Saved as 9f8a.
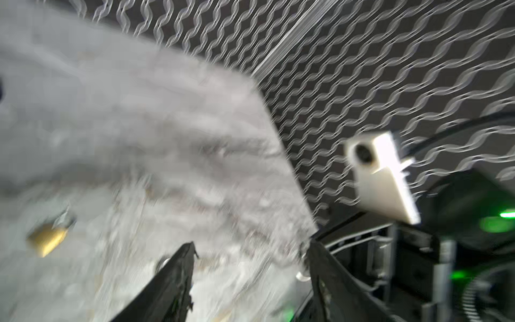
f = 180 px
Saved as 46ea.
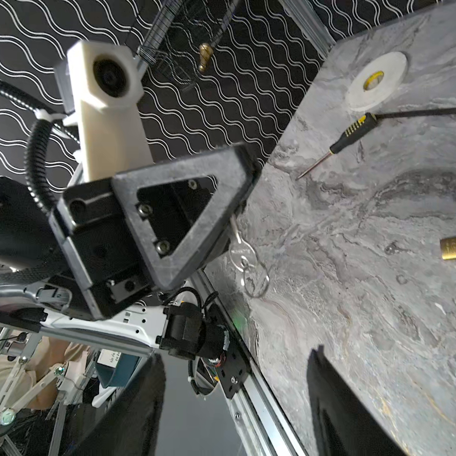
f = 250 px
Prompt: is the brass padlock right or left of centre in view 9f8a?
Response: left

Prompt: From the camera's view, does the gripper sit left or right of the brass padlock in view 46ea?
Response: left

